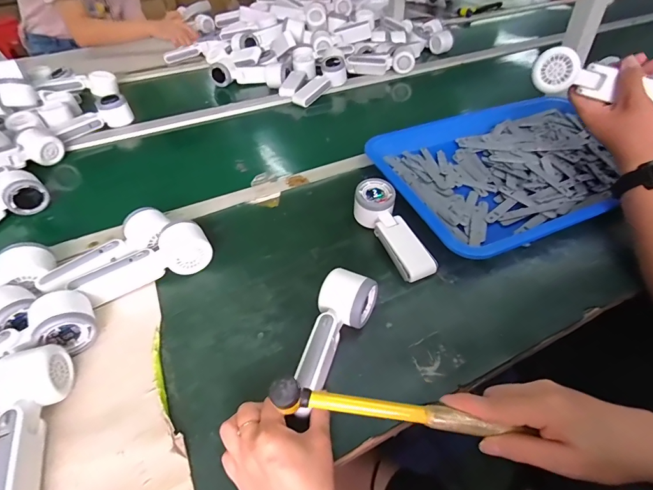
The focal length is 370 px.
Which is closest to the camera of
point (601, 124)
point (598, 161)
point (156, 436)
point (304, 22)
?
point (156, 436)

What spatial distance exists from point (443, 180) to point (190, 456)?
49.9 centimetres

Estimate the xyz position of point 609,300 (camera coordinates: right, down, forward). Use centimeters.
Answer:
(35.4, 6.9, 44.3)

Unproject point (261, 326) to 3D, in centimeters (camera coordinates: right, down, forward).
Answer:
(-7.7, 9.7, 44.6)

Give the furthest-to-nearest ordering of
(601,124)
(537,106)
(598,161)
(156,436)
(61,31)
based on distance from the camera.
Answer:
(61,31), (537,106), (598,161), (601,124), (156,436)

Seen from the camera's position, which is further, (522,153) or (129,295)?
(522,153)

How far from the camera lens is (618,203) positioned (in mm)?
474

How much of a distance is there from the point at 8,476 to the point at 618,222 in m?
0.71

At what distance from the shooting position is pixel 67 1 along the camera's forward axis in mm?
1169

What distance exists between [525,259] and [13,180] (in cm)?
79.2

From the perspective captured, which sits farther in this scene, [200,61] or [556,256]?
[200,61]

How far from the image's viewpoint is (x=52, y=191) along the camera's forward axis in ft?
2.48

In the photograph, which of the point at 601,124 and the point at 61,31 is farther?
the point at 61,31

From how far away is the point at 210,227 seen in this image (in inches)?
21.82

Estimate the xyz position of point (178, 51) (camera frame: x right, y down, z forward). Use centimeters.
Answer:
(-45.1, -59.1, 115.8)

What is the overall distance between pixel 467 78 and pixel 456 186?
60.6cm

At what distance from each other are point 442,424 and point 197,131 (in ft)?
4.00

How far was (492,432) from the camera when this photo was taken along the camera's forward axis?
0.935ft

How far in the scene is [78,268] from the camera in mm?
485

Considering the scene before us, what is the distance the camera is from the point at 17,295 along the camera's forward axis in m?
0.45

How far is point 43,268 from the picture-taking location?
0.48m

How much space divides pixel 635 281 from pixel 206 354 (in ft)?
1.76

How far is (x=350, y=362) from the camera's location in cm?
40.8
